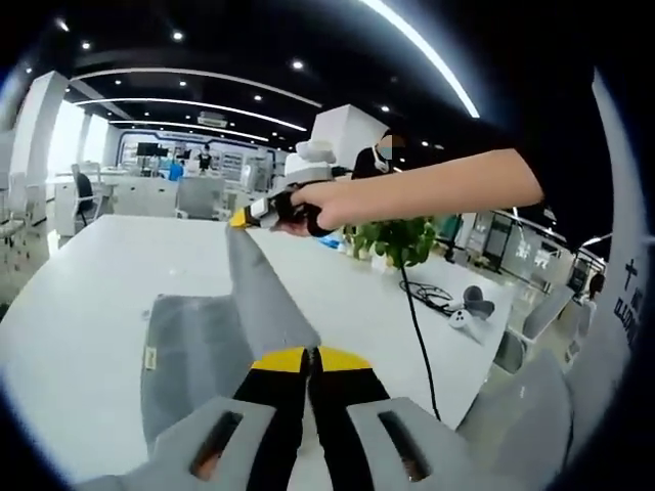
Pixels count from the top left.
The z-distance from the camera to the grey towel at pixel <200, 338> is 30.0 centimetres.
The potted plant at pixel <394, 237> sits 78.0 centimetres from the camera.
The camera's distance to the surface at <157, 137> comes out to 427.0 centimetres.
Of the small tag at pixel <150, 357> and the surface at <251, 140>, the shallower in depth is the small tag at pixel <150, 357>.
